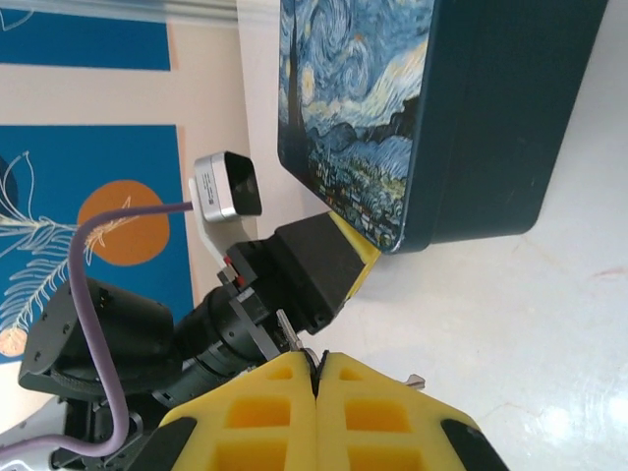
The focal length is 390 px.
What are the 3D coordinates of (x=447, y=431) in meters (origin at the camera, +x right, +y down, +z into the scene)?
(0.021, 0.030, 0.060)

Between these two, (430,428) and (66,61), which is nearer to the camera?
(430,428)

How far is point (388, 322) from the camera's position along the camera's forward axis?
1.012 feet

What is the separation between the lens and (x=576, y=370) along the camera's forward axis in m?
0.163

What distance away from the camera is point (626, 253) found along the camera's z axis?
0.463ft

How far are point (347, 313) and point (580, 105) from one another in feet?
0.897

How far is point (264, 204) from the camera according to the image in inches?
26.33

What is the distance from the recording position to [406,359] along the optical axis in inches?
11.35

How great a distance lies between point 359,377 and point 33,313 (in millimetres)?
792

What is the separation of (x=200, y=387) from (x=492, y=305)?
0.618ft

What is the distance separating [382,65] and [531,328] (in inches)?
5.47

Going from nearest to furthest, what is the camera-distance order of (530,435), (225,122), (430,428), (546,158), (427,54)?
1. (430,428)
2. (427,54)
3. (546,158)
4. (530,435)
5. (225,122)

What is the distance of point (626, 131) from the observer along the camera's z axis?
0.451ft

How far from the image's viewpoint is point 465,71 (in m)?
0.122

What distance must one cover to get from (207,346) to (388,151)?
0.173 metres

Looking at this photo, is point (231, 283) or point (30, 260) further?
point (30, 260)

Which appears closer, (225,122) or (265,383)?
(265,383)

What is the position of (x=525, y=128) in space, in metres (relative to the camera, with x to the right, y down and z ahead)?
(0.079, -0.040, 0.144)

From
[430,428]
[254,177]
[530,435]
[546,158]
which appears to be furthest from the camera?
[254,177]

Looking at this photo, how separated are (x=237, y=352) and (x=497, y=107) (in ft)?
0.642

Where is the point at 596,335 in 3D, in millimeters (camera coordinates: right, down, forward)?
(113, 40, 154)

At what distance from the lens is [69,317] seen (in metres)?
0.204

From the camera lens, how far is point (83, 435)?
0.266 metres
